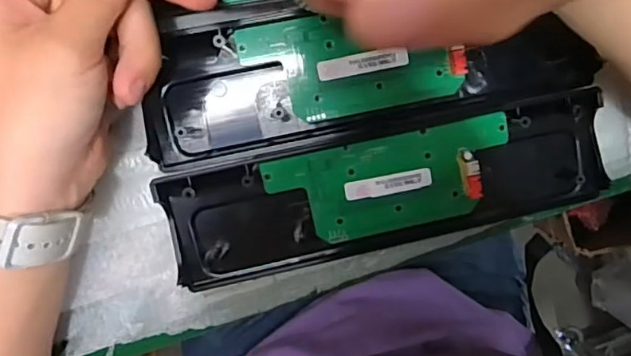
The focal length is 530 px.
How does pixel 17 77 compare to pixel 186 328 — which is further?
pixel 186 328

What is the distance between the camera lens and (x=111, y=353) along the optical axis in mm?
323

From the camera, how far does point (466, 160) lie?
28.6cm

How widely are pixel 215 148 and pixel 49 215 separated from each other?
0.296 ft

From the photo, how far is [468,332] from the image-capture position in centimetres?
42.2

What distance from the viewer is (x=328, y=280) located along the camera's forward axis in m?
0.32

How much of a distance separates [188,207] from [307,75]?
9.8 centimetres

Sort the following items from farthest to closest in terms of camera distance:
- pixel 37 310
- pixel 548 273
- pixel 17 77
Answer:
pixel 548 273, pixel 37 310, pixel 17 77

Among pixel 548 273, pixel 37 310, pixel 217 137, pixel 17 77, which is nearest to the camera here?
pixel 17 77

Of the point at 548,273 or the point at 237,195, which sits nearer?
the point at 237,195

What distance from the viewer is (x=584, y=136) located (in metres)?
0.29

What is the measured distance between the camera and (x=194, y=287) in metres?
0.30

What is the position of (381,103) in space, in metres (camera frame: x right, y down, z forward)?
(0.037, -0.041, 0.287)

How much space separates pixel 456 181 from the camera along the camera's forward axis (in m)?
0.29

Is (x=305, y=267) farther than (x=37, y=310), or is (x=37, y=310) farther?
(x=305, y=267)

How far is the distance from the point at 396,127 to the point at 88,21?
15.2cm

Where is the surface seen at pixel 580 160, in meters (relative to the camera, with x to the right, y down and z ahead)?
(0.159, -0.010, 0.297)

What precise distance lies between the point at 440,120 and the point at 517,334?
253 millimetres

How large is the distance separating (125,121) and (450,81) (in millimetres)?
178

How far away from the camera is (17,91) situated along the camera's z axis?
21.1 centimetres

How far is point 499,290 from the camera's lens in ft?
1.61

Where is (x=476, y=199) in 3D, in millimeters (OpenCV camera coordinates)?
(92, 12, 291)

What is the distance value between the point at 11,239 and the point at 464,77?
0.729ft
